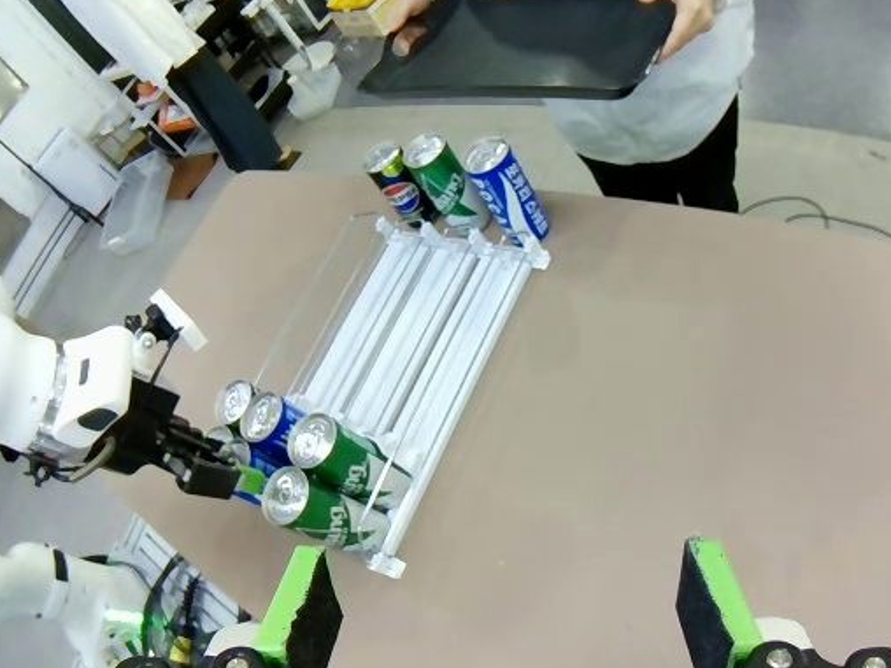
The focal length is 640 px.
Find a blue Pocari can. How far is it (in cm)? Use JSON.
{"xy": [495, 172], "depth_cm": 62.8}
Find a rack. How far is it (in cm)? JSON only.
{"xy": [418, 304], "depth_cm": 73.6}
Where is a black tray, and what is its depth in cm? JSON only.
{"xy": [539, 34], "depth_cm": 59.5}
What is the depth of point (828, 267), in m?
0.572
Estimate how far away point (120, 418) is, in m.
0.403
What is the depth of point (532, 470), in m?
0.594
